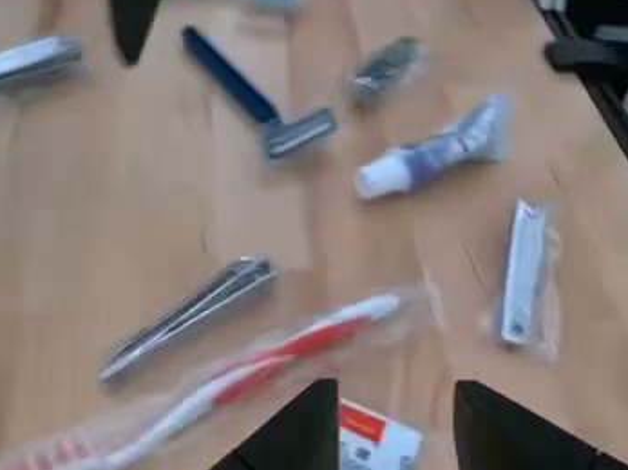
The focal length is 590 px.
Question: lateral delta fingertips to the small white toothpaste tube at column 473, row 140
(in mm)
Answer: 53 right

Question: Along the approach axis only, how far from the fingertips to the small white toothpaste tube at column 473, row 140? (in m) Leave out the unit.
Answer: 0.212

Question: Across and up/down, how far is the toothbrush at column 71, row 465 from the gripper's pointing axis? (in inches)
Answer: 4.0 left, then 2.3 down

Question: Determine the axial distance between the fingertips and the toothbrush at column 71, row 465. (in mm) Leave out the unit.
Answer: 65

